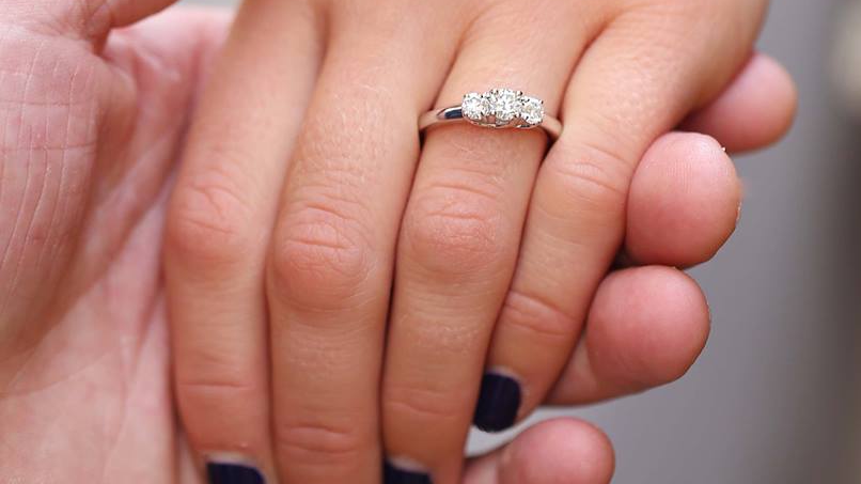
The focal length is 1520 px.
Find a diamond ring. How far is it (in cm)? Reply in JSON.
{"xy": [496, 112], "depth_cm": 21.2}
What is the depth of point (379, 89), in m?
0.219
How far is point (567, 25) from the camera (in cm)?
22.3
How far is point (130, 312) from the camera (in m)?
0.235
